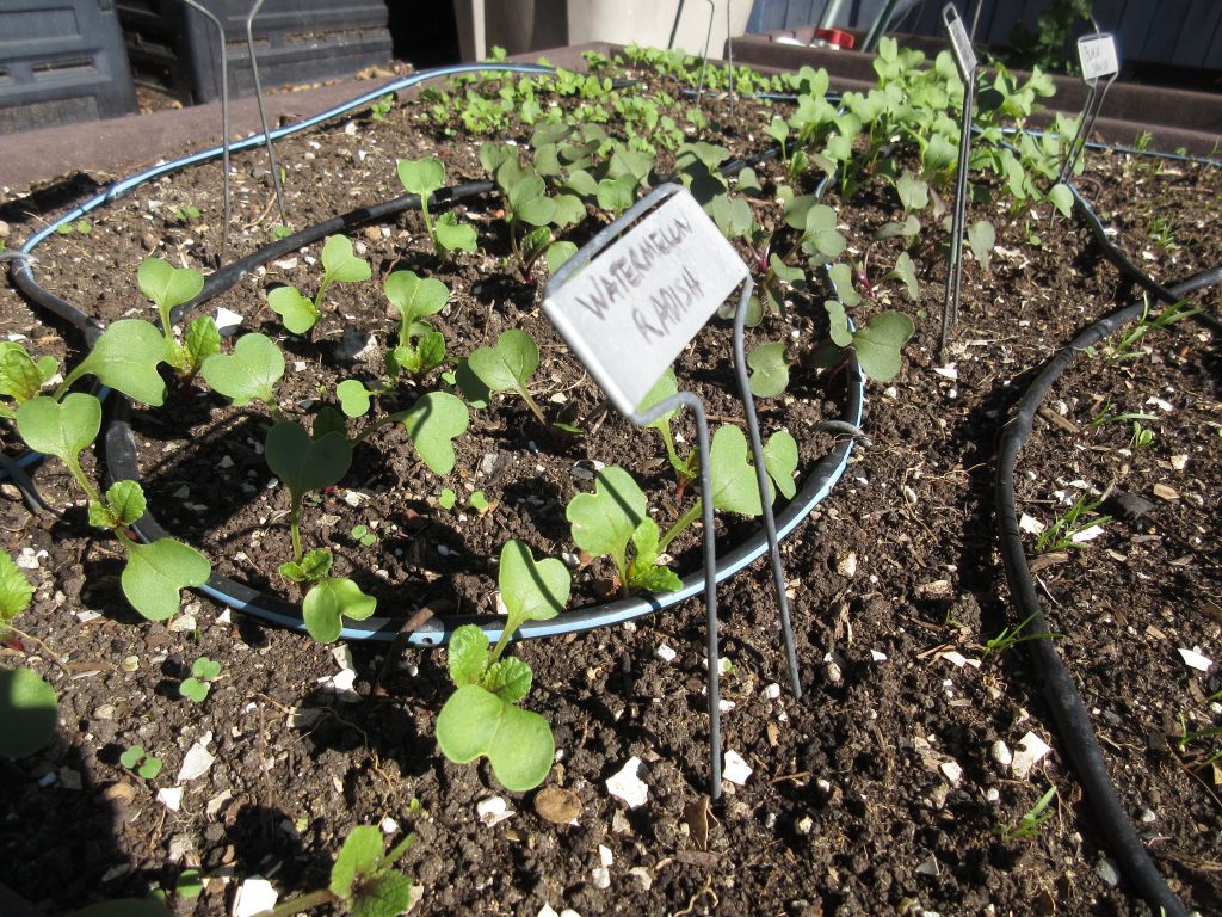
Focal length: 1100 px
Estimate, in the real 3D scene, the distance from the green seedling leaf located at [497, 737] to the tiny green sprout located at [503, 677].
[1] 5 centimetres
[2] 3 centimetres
2
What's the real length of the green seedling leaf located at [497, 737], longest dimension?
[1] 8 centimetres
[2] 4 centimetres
2
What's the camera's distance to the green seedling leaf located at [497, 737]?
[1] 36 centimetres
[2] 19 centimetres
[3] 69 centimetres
1
